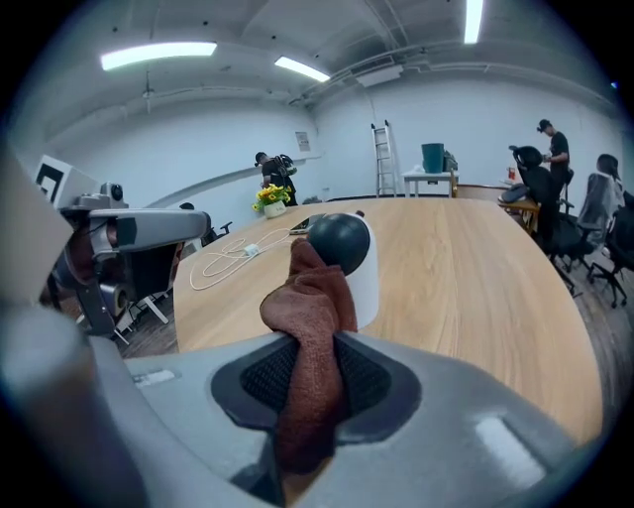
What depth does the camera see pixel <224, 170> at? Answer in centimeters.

Approx. 228.8cm

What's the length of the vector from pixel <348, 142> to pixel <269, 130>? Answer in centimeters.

Approx. 202.0cm

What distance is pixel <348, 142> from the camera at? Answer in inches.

Approx. 133.9in

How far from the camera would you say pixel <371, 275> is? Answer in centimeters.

Approx. 12.4cm

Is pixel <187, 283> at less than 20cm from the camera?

No

